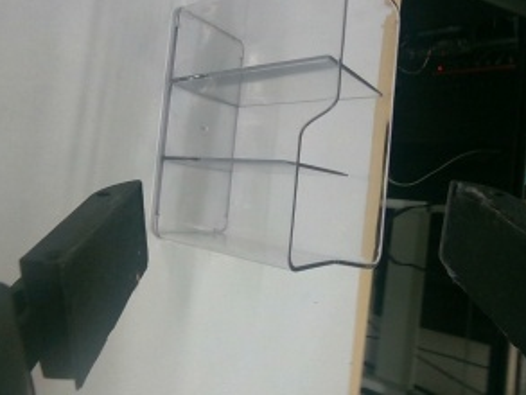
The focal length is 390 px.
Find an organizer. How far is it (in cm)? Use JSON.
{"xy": [268, 119], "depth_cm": 16.5}
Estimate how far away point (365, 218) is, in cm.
19.3
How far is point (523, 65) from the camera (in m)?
1.266
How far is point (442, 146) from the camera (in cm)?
155.9
